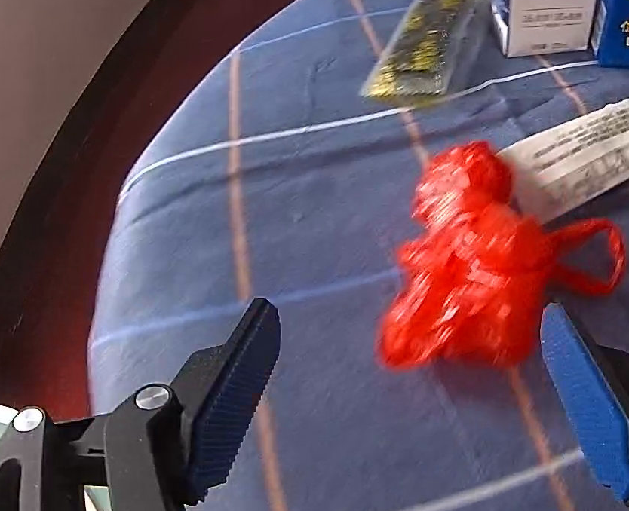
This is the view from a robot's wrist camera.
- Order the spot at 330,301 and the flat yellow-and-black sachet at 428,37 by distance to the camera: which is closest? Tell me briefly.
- The spot at 330,301 is closer.
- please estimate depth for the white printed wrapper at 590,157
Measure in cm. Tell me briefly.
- 16.6cm.
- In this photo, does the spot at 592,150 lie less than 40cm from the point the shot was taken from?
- Yes
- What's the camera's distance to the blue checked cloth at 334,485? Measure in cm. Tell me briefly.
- Maybe 14.4cm.
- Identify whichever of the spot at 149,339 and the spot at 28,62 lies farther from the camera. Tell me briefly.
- The farther one is the spot at 28,62.
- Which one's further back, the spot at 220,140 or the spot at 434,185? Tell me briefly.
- The spot at 220,140, it's more distant.
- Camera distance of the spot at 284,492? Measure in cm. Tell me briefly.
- Around 14.5cm.
